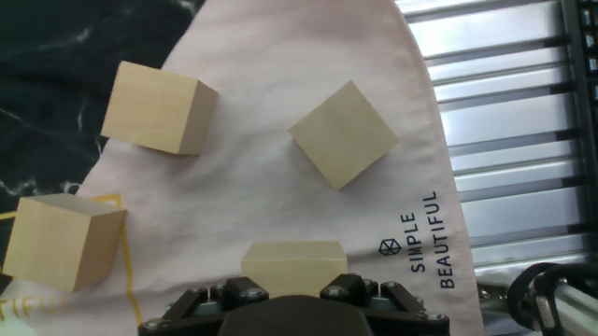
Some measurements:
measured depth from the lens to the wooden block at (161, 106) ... 31 centimetres
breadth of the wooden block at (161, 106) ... 8 centimetres
